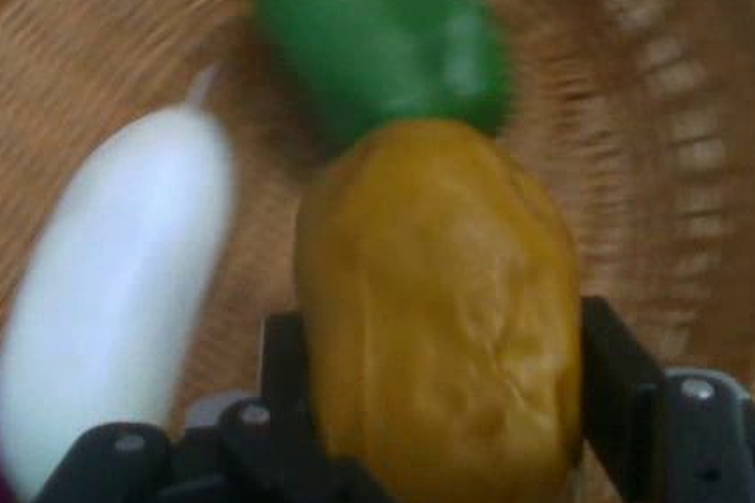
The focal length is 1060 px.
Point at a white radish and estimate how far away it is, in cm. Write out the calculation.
Position in the image: (103, 322)
Opposite edges: (26, 275), (192, 329)
Size in pixels = sqrt((192 - 26)^2 + (329 - 275)^2) = 175 px
Real size: about 5.2 cm
Distance = focal length * real size / size in pixels = 1060 * 5.2 / 175 = 31.5 cm
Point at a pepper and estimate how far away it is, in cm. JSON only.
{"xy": [373, 13], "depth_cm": 31.4}
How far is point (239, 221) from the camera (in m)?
0.361
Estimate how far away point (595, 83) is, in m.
0.346
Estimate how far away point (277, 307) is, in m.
0.350
